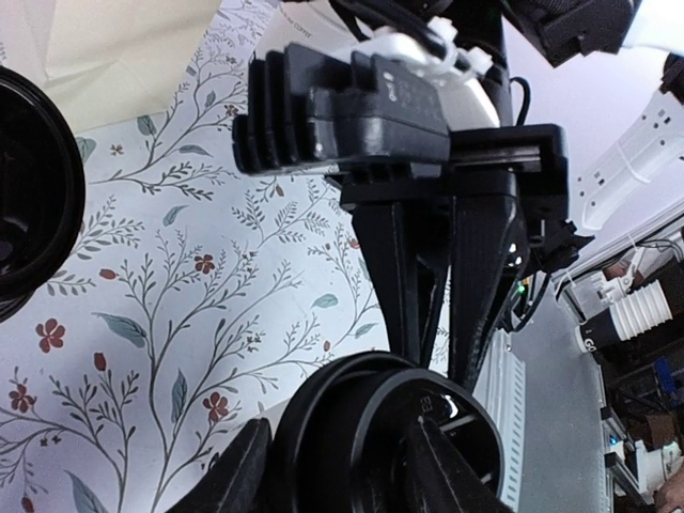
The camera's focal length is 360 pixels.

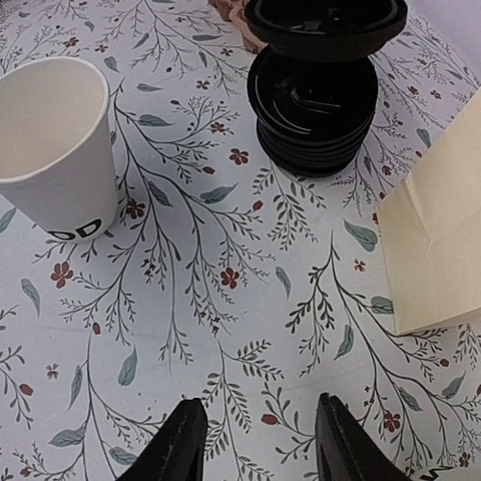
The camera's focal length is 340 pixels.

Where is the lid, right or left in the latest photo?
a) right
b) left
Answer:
a
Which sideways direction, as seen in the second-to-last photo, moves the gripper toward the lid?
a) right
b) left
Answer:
b
